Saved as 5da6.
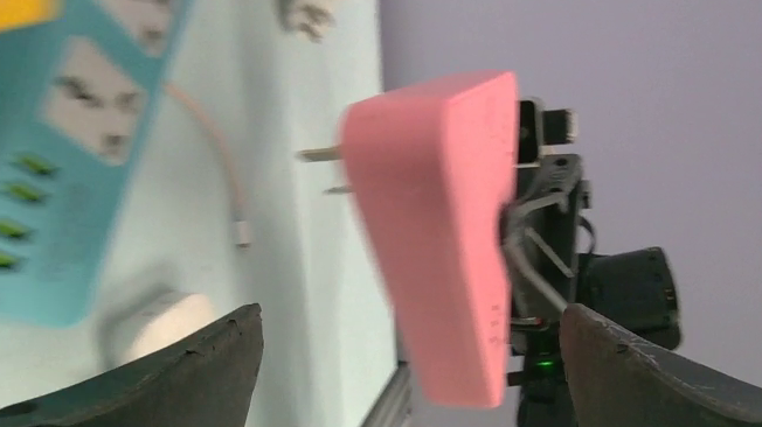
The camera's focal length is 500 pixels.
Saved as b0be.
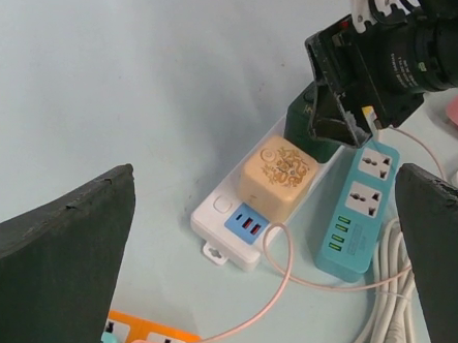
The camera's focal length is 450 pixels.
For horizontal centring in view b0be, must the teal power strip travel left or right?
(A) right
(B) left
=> B
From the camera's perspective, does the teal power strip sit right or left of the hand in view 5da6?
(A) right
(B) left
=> B
